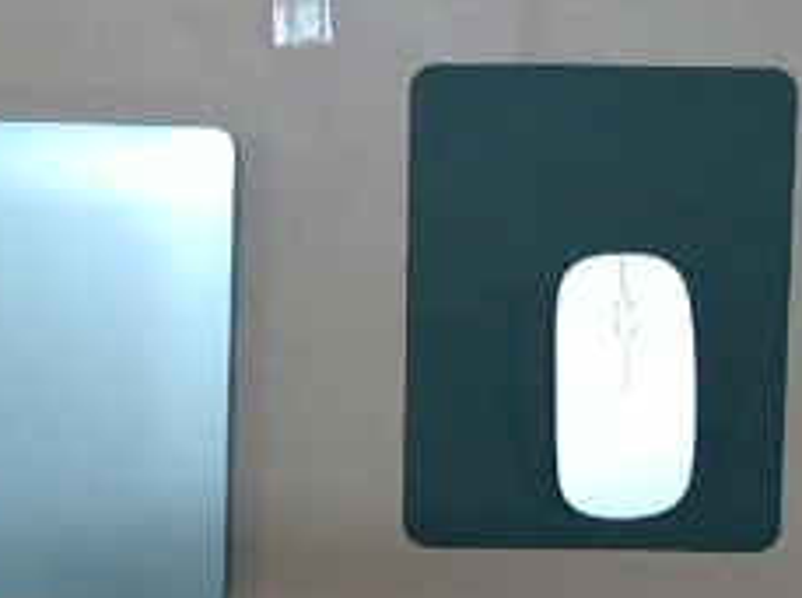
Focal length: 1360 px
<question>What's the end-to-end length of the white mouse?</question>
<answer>0.113 m</answer>
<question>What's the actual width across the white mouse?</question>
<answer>0.059 m</answer>
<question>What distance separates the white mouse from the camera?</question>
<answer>0.571 m</answer>
